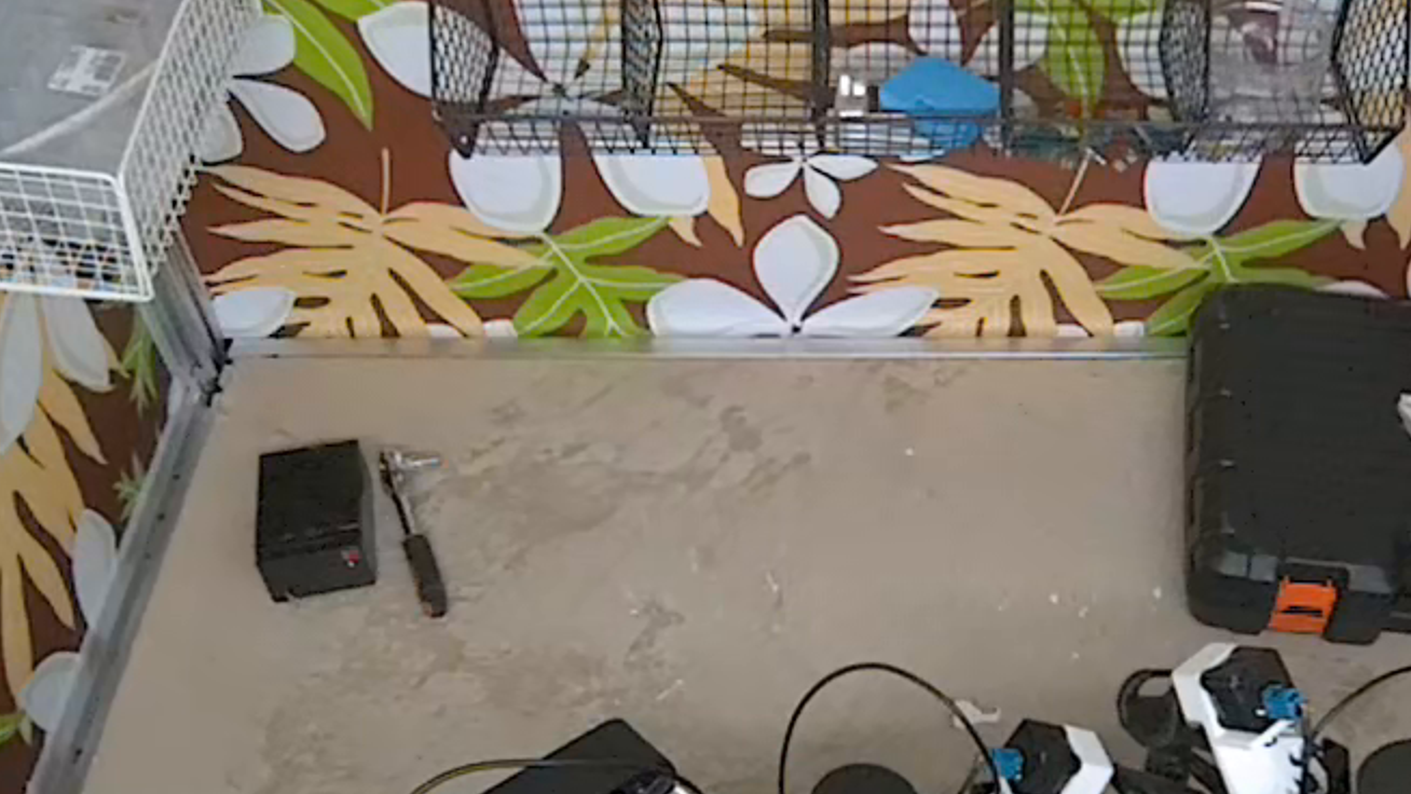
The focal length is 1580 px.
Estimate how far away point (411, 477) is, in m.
1.14
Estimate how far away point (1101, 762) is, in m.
0.81
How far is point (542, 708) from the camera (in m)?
1.03
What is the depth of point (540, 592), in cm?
109.4
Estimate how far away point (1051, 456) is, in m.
1.17
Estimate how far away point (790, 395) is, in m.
1.22
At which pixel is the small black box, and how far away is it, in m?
(313, 523), 1.077 m
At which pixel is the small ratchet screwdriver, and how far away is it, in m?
(398, 469), 1.134 m
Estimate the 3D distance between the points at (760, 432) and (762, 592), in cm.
14.8
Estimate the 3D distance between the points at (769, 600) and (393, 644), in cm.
25.3
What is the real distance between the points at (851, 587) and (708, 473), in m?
0.15
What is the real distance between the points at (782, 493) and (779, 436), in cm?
5.6
